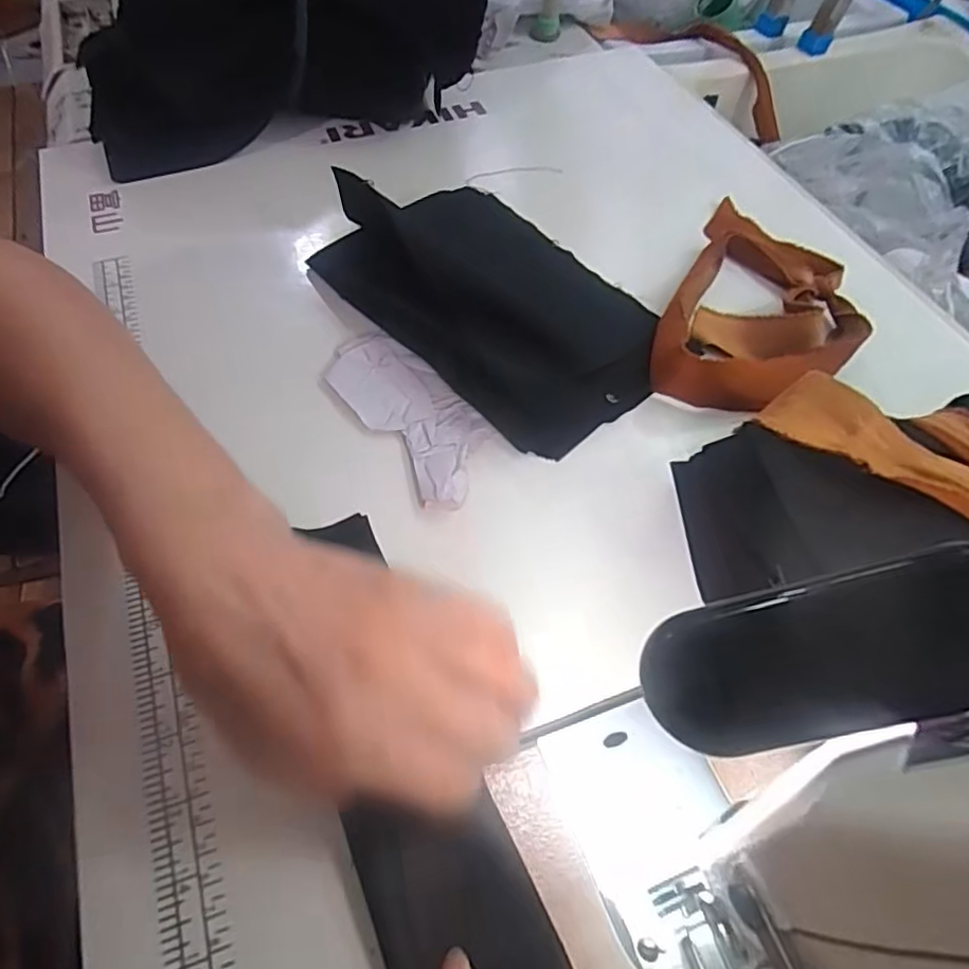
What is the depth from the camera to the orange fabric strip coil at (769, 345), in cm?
39.0
